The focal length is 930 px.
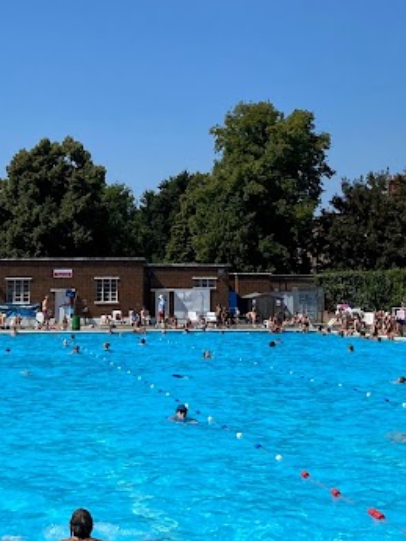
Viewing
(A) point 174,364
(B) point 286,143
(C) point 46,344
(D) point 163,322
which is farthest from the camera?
(B) point 286,143

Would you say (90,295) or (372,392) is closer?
(372,392)

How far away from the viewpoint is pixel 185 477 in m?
17.0

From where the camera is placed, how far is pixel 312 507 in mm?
14845

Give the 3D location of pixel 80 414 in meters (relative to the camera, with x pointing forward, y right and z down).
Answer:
(23.58, -3.02, 3.48)

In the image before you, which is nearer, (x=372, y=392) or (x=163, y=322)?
(x=372, y=392)

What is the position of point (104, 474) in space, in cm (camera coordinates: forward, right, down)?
(1679, -172, 347)

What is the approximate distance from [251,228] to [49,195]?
14710 mm

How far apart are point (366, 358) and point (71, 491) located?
2325cm

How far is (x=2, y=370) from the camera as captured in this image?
32.4m

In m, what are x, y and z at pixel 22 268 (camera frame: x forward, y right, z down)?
(55.72, -10.73, -0.12)

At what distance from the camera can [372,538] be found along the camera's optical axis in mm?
13161

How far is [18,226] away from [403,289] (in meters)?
27.2

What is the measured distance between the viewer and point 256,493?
51.6 ft

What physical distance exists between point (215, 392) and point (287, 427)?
242 inches

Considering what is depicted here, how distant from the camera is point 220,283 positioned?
59.1 metres

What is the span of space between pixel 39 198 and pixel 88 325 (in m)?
16.4

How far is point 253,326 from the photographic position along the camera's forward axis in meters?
52.9

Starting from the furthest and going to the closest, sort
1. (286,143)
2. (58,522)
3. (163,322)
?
1. (286,143)
2. (163,322)
3. (58,522)

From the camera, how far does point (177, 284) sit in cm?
5851

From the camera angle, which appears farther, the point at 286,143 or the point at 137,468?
the point at 286,143

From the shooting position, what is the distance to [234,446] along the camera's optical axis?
19694 mm

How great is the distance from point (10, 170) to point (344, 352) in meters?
34.7
